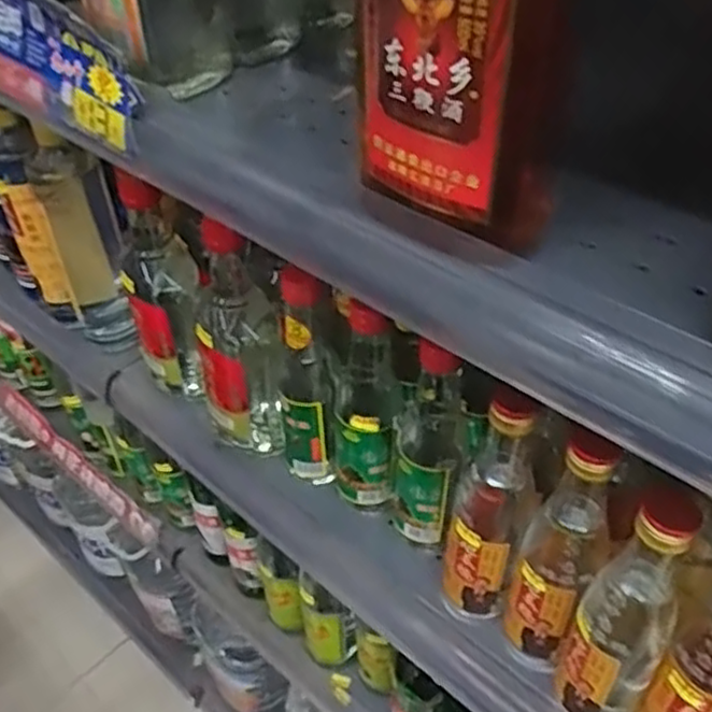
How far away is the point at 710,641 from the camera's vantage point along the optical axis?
41.1 centimetres

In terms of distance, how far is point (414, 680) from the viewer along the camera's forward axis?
0.73 m

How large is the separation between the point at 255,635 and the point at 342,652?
0.511ft

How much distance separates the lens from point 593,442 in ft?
1.37

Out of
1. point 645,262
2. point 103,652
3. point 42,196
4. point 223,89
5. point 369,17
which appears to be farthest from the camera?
point 103,652

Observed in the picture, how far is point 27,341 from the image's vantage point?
1068 mm

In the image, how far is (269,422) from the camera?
66.4cm

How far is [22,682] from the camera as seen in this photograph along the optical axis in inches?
55.61

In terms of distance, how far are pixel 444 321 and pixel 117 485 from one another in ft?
2.80

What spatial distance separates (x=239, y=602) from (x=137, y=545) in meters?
0.23

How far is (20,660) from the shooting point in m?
1.44

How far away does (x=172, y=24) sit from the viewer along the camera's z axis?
0.45 metres

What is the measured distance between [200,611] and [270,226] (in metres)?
0.91

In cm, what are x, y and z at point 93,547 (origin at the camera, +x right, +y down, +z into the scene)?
(-45.4, 33.2, 130.1)

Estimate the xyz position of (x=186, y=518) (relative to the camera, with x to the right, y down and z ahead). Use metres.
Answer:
(-0.225, 0.217, 1.001)

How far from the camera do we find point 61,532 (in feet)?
4.76

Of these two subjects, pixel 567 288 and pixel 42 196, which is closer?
pixel 567 288

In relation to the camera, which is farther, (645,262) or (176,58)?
(176,58)

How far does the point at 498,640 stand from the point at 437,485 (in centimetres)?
12.5

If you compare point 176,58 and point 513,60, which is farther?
point 176,58

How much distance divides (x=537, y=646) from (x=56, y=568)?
1.24 meters

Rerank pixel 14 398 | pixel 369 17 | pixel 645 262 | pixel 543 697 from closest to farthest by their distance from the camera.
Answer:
pixel 369 17, pixel 645 262, pixel 543 697, pixel 14 398

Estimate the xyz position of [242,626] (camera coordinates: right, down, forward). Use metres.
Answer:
(-0.146, 0.349, 0.971)
